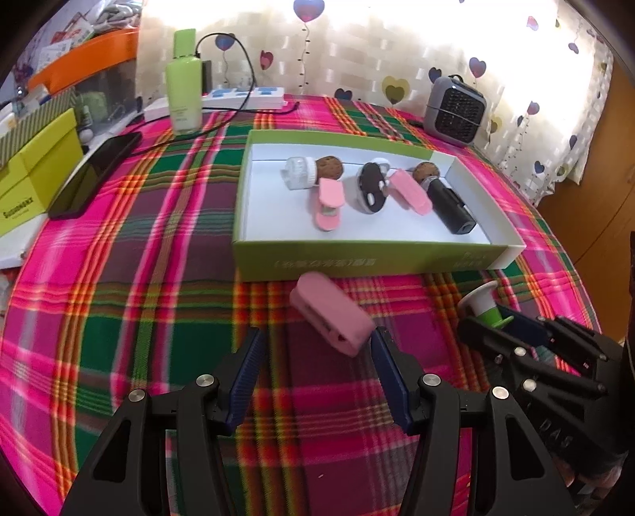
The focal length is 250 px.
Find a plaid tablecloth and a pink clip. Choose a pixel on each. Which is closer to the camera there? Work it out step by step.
Plaid tablecloth: at (158, 278), depth ≈ 13.6 cm
Pink clip: at (331, 319), depth ≈ 11.6 cm
Comparison: 11.6 < 13.6
Closer to the camera: pink clip
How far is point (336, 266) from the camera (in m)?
0.143
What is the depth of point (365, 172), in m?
0.179
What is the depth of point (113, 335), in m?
0.108
